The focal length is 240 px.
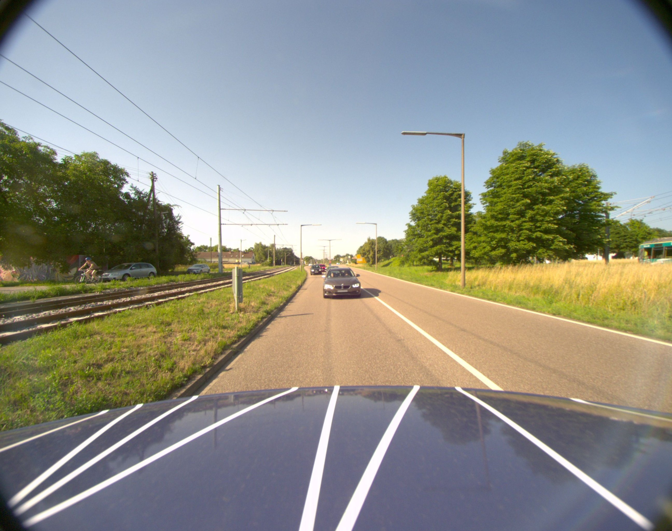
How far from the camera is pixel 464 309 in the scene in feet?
27.0

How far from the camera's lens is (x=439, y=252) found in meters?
23.9

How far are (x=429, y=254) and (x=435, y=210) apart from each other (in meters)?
4.72

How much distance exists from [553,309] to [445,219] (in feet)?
60.2

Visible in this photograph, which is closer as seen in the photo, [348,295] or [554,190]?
[348,295]

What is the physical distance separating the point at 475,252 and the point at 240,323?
21.2 m

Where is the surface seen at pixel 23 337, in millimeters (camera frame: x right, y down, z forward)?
(-6904, 1518, 5193)

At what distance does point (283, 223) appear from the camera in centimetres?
2728

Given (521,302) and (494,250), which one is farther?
(494,250)

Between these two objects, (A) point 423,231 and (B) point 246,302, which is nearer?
(B) point 246,302

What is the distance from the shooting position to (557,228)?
1887 centimetres

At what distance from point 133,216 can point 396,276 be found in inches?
1124

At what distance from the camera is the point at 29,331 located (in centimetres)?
543

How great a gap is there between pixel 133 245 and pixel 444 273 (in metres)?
32.3

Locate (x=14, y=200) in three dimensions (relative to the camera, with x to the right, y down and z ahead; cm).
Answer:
(-2866, -602, 2097)

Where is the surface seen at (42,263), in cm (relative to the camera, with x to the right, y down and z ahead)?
(-2439, -37, 1951)

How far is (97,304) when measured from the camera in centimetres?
879

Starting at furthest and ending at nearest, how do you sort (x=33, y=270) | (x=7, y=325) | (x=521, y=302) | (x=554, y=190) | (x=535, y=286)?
(x=33, y=270) → (x=554, y=190) → (x=535, y=286) → (x=521, y=302) → (x=7, y=325)

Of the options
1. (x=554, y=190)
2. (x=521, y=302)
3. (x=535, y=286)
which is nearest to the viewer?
(x=521, y=302)

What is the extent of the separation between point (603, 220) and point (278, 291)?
28.2m

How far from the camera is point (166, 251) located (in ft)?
92.3

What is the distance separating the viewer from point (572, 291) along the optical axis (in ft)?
27.3

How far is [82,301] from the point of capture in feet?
31.8
